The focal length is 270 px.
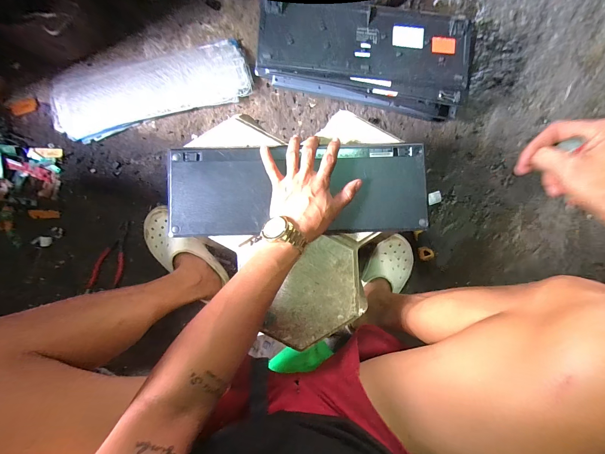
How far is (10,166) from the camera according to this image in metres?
0.643

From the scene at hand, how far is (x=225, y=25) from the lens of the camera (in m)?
0.695

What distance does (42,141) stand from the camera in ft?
2.216

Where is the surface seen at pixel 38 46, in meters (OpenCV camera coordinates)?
(-0.590, -0.402, 0.611)

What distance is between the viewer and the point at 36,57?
2.043ft

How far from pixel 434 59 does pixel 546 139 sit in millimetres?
398

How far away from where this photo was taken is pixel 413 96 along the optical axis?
0.617 m

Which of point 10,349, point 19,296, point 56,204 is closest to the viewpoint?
point 10,349

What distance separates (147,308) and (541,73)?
109.1cm

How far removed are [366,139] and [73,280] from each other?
79.7 cm

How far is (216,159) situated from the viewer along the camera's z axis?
0.433 meters

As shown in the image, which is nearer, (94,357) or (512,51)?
(94,357)

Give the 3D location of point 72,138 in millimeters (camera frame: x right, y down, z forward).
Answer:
(-552, -213, 658)

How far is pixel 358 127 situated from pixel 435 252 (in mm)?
422

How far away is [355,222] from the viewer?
442 millimetres

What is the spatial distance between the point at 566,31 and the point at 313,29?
726mm

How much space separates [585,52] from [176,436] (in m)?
1.203

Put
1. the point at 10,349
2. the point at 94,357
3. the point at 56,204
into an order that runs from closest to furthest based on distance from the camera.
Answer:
1. the point at 10,349
2. the point at 94,357
3. the point at 56,204

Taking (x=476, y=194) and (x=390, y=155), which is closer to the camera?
(x=390, y=155)

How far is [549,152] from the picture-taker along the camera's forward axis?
291 millimetres

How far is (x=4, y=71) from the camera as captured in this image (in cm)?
61.4

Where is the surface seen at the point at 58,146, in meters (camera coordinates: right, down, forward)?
(-0.596, -0.197, 0.667)

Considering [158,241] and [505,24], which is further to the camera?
[505,24]
